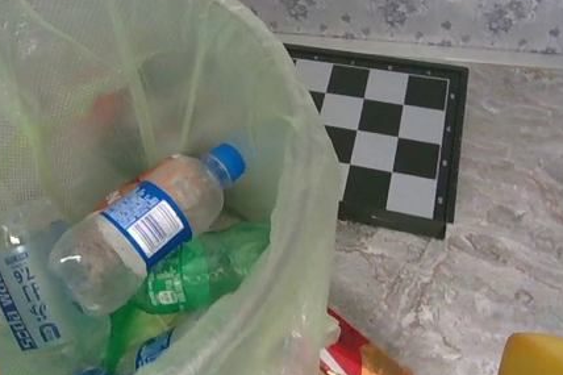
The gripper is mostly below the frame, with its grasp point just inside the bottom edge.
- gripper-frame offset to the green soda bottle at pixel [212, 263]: Left: 22mm, then down: 156mm, then forward: 248mm
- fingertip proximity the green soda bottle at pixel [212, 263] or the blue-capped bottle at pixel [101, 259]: The blue-capped bottle
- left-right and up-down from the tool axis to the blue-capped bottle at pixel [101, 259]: Left: 90mm, then down: 121mm
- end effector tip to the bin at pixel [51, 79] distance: 314mm
